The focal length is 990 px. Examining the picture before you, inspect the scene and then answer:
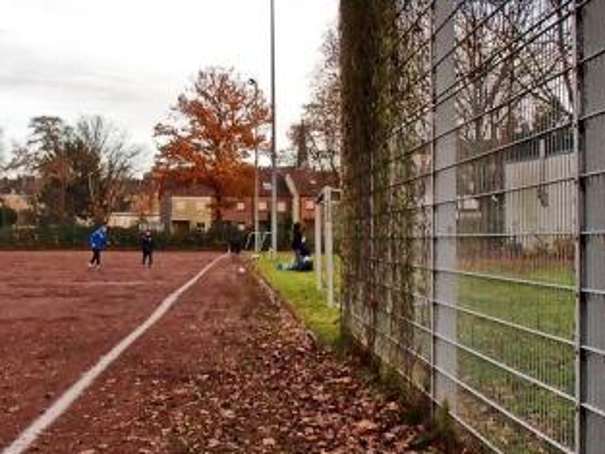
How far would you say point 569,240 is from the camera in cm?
405

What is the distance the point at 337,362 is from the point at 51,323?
22.2 ft

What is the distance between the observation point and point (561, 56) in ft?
13.7

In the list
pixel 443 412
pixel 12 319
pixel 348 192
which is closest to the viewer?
pixel 443 412

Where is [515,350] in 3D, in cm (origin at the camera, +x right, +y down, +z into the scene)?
(104, 61, 492)

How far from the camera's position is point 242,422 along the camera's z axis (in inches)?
312

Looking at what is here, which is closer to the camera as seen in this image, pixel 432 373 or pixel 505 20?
pixel 505 20

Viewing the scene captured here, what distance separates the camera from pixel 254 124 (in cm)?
7485

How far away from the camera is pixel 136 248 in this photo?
243 feet

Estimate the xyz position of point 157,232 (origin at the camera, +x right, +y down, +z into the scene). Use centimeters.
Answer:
(-1127, 45, 7664)

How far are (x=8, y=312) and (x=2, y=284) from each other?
10.2 m

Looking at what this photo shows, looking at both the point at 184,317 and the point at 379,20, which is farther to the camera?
the point at 184,317

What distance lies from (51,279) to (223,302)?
39.7ft

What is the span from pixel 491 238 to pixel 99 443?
11.0 feet

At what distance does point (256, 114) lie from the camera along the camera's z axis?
74.8m

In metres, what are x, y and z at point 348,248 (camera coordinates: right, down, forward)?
(0.54, 0.25, 11.59)

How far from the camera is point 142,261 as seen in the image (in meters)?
50.8

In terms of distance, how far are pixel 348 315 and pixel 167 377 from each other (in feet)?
8.40

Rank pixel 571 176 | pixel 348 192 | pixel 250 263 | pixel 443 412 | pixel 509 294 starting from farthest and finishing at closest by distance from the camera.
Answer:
1. pixel 250 263
2. pixel 348 192
3. pixel 443 412
4. pixel 509 294
5. pixel 571 176

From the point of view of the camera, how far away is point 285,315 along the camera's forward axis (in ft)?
59.5

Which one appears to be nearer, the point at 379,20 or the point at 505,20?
the point at 505,20

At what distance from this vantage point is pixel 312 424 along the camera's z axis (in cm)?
783

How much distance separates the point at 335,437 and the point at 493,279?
2.49 m
